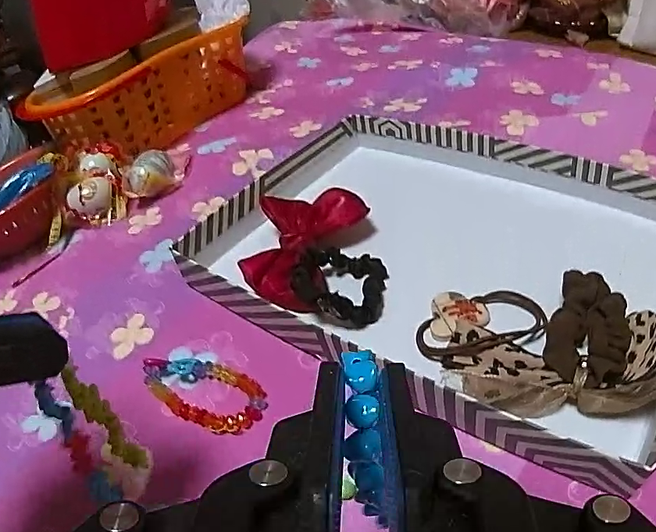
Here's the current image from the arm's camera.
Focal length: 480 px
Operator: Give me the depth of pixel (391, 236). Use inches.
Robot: 14.0
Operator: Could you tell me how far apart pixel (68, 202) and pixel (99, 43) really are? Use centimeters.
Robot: 20.5
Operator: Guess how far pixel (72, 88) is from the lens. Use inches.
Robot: 19.3
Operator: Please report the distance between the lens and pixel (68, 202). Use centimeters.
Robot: 45.2
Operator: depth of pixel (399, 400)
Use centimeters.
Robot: 10.5
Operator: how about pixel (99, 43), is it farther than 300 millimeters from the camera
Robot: Yes
